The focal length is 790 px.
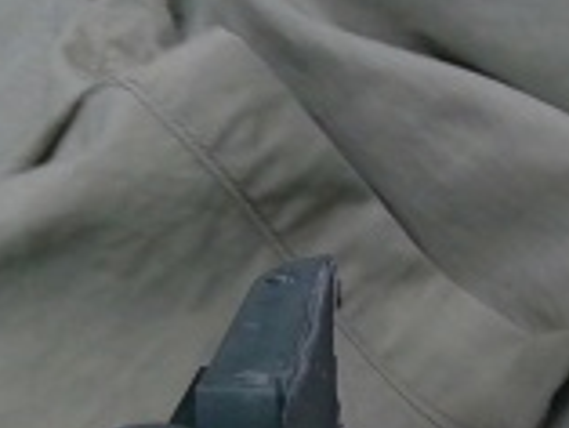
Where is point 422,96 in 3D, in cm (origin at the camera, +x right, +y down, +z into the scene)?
(3.1, -2.6, 17.3)

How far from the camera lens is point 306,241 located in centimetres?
17.0

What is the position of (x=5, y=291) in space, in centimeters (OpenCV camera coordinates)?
(-5.6, 1.6, 17.0)

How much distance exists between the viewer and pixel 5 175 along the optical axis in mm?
192

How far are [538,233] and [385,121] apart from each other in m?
0.042

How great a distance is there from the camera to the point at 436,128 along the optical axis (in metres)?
0.170

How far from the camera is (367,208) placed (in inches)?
6.75

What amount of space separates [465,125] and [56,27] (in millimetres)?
113

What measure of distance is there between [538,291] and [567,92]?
4.9 cm

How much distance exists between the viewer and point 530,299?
0.155 metres

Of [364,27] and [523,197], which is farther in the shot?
[364,27]

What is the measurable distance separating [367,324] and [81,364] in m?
0.057

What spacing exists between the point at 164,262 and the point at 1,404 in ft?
0.134

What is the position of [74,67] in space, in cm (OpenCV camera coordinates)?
(-5.0, -3.6, 20.6)

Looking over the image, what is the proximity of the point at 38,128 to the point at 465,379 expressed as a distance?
11.8 centimetres

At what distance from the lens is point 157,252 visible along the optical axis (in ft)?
0.559

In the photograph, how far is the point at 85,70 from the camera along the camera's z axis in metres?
0.205

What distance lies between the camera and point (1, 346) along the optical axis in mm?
165

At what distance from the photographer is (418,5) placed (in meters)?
0.187
